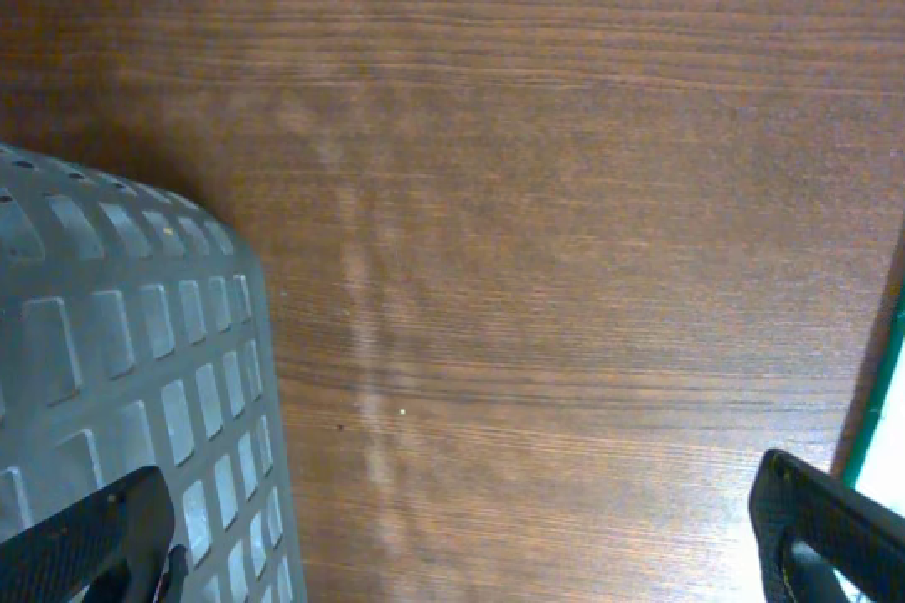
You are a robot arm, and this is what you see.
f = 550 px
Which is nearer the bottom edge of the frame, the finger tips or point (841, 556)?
point (841, 556)
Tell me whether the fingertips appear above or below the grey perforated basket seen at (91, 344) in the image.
below
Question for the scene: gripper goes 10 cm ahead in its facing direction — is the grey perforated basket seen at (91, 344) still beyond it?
no
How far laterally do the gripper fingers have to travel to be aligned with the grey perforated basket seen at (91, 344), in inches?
left 3.9 in
